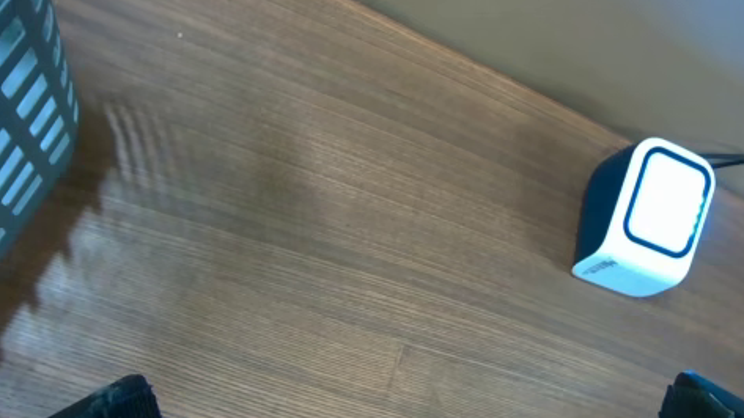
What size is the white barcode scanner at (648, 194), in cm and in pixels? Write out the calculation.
Real size ~ 13.8 cm
Endpoints: (618, 290), (665, 142)
Size in the image = sqrt((665 - 618)**2 + (290 - 142)**2) = 155 px
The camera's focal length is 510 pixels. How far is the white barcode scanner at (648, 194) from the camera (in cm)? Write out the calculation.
Depth = focal length * real size / size in the image = 510 * 13.8 / 155 = 45.4 cm
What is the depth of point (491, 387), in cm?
41.5
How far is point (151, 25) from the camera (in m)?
0.405
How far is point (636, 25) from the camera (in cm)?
41.9
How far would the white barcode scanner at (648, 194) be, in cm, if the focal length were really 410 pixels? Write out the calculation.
Depth = focal length * real size / size in the image = 410 * 13.8 / 155 = 36.5 cm
